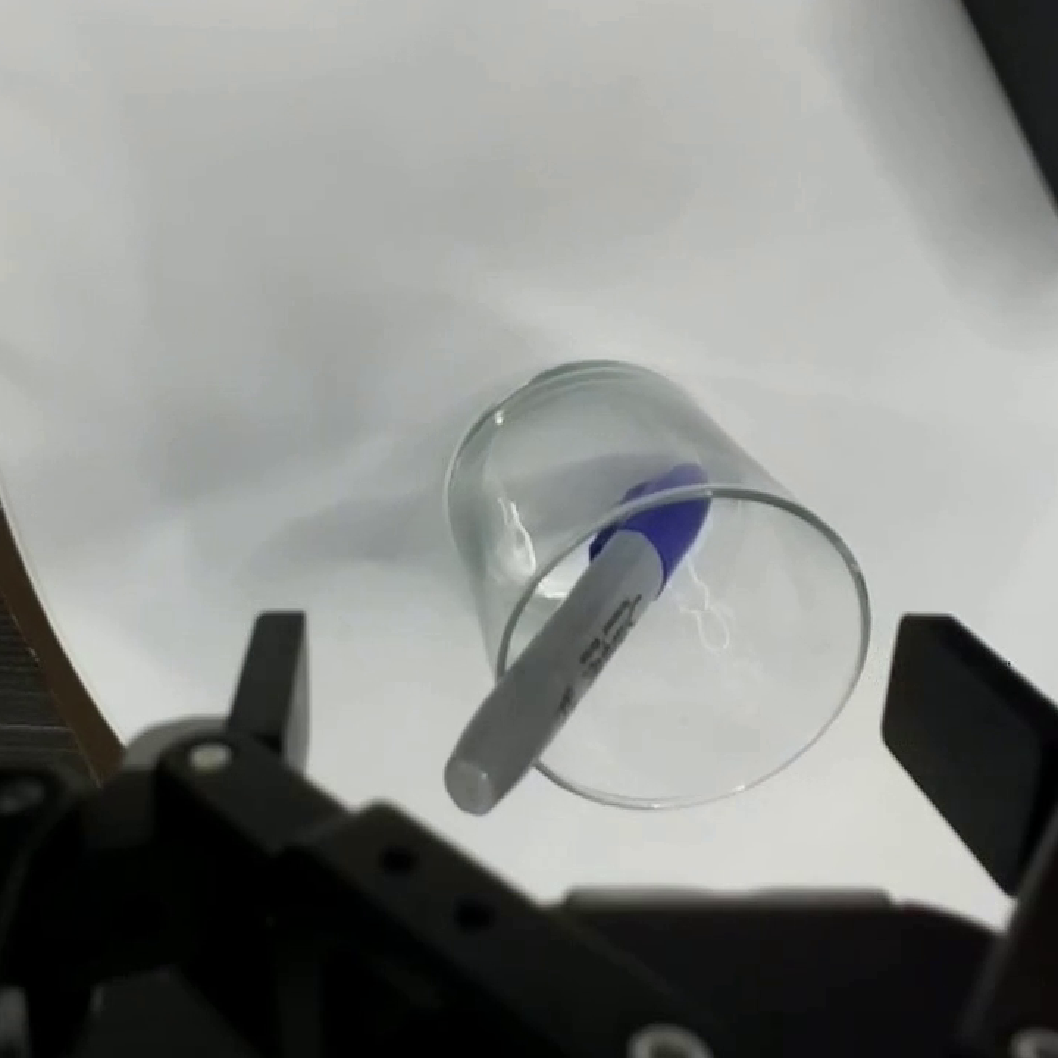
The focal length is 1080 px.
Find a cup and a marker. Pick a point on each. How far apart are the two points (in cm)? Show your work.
Cup: at (576, 420), depth ≈ 28.9 cm
Marker: at (641, 545), depth ≈ 26.1 cm
Gap in the image plane ≈ 3.5 cm
Depth gap = 28.9 - 26.1 = 2.8 cm
Straight-line distance = √(gap in the image plane² + depth gap²) = √(3.5² + 2.8²) = 4.5 cm
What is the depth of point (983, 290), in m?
0.295
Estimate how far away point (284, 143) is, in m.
0.255
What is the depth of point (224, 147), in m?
0.254
